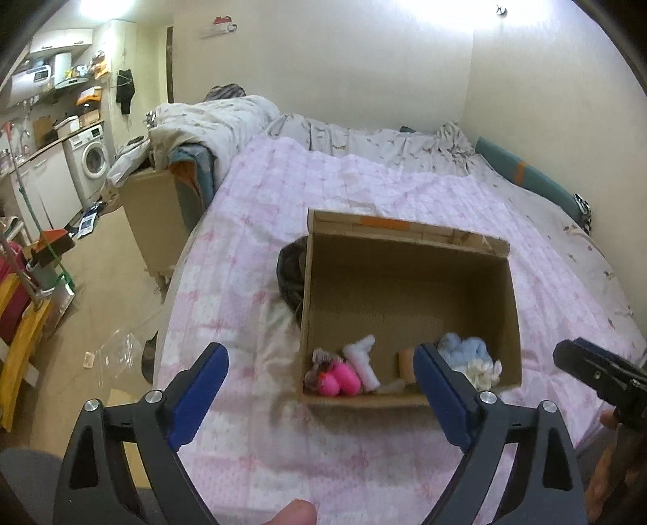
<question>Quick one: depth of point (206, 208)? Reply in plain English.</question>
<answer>The z-distance from the camera to point (206, 208) is 20.1 inches.</answer>
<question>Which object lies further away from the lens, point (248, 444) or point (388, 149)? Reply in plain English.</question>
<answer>Comparing how far point (248, 444) and point (388, 149) are from the camera, the farther is point (388, 149).</answer>
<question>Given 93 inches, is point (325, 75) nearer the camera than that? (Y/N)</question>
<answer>Y.</answer>
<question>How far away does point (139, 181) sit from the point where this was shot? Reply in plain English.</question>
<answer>The distance between the lens and point (139, 181) is 24.3 inches.</answer>
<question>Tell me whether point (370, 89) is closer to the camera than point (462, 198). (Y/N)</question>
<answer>N.</answer>
